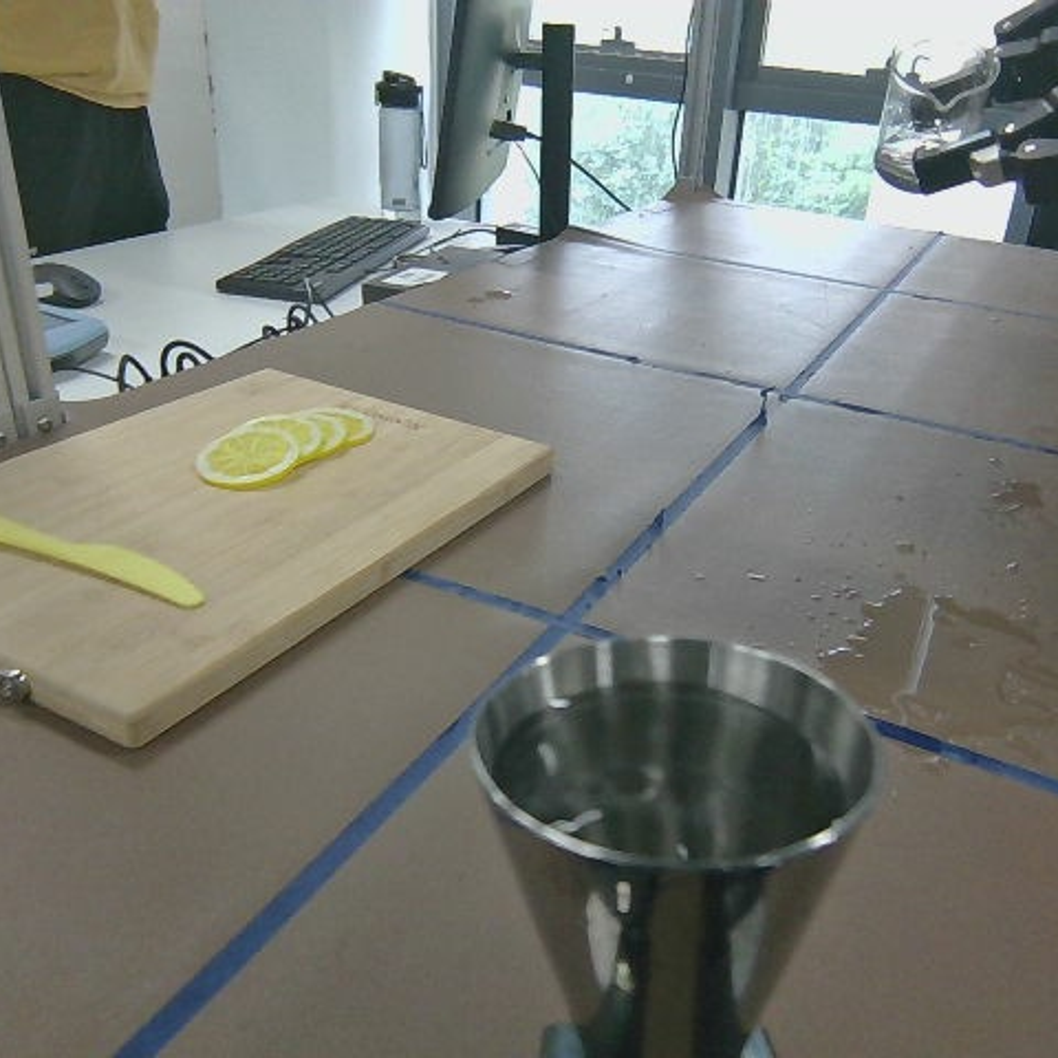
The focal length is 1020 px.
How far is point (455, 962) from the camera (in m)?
0.325
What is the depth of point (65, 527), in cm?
51.1
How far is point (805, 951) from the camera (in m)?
0.339
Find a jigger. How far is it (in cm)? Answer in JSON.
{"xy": [677, 783], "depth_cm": 13.8}
